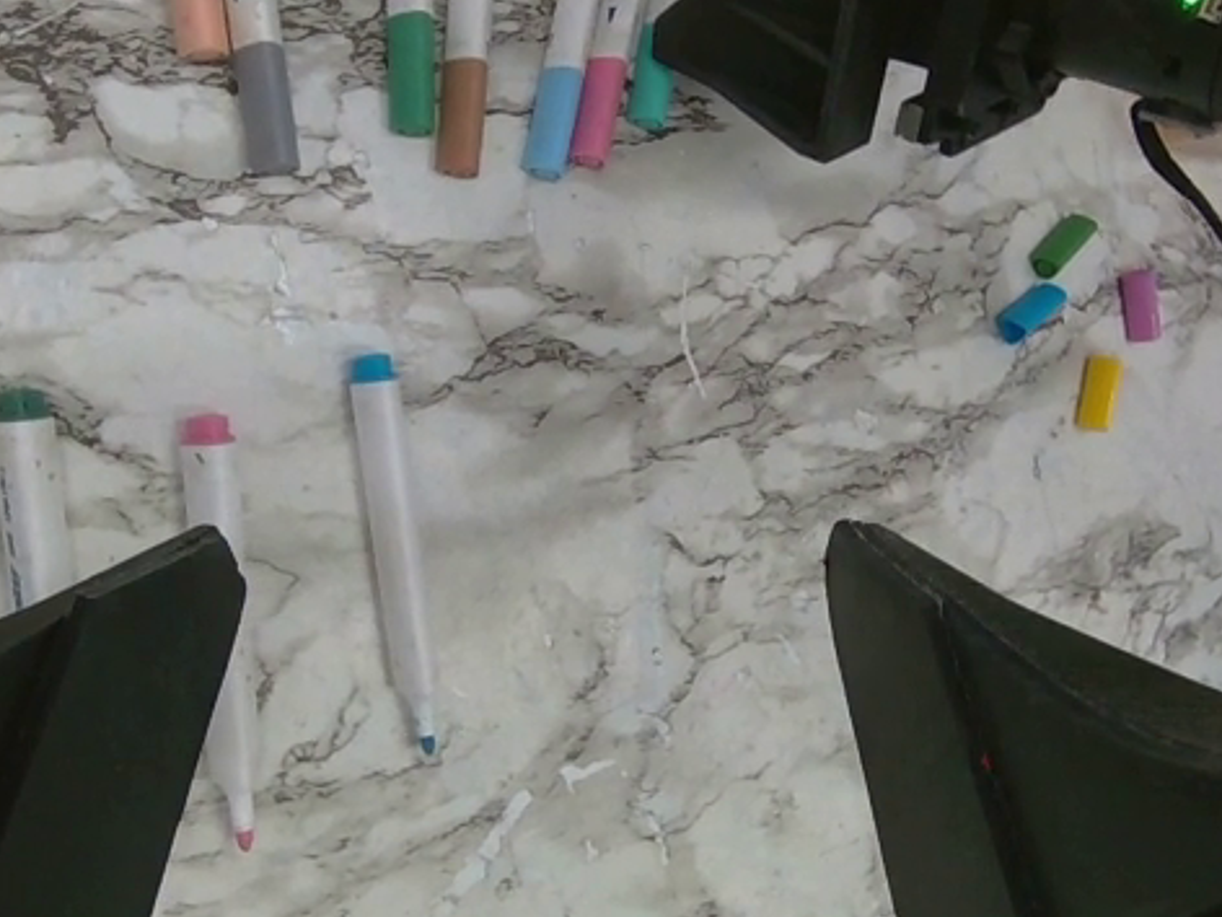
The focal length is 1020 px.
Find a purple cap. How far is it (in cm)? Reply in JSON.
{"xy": [1143, 309], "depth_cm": 43.2}
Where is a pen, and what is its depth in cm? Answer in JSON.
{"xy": [376, 395], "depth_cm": 26.6}
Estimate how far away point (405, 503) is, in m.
0.273
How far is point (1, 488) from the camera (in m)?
0.227
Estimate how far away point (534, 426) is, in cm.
30.0
